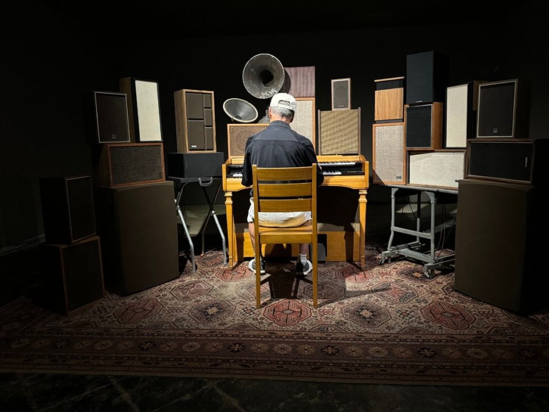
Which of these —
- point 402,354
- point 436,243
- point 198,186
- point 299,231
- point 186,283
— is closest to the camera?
point 402,354

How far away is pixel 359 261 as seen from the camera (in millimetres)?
3506

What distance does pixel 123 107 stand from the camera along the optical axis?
280 centimetres

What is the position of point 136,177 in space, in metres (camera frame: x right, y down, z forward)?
(-0.95, -0.19, 2.89)

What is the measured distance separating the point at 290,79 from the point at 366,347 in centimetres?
225

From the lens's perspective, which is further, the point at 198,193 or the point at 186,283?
the point at 198,193

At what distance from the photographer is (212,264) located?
3.55 m

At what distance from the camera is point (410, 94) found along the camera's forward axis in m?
3.21

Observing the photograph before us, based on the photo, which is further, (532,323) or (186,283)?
(186,283)

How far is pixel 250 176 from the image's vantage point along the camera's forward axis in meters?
2.88

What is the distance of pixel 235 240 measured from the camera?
3520mm

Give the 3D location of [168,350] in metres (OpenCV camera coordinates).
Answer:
(-0.54, 0.73, 2.13)

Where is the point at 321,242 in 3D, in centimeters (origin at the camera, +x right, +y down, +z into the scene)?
(40, 31, 361)

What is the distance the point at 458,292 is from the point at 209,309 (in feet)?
5.36

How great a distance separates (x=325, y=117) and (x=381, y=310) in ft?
5.40

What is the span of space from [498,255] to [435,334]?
0.66 metres

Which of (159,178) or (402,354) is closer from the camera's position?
(402,354)

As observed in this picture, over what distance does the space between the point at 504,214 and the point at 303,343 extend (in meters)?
1.37

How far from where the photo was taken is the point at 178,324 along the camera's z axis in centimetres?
242

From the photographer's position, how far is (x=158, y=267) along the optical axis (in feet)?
9.85

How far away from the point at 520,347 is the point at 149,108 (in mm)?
2657

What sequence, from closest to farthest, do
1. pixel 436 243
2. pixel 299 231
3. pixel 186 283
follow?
pixel 299 231, pixel 186 283, pixel 436 243

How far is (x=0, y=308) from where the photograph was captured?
2.67 metres
